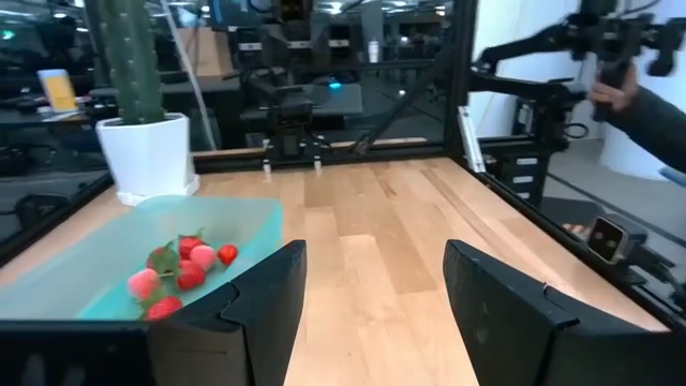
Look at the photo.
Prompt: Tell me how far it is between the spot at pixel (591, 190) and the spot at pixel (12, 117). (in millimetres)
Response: roughly 3927 millimetres

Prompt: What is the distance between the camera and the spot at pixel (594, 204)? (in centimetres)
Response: Its depth is about 258.0 centimetres.

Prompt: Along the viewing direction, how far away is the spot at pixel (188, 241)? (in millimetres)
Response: Roughly 427 millimetres.

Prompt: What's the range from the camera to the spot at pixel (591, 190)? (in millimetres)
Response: About 2809 millimetres from the camera.

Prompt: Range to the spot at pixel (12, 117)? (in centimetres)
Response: Looks like 183.8 centimetres.

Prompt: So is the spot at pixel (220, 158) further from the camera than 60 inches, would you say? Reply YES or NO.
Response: NO

